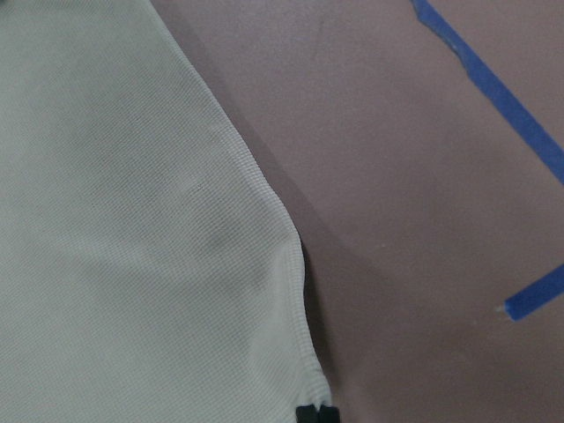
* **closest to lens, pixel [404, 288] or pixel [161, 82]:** pixel [404, 288]
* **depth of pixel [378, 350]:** 19.7 cm
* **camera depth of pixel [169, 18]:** 25.4 cm
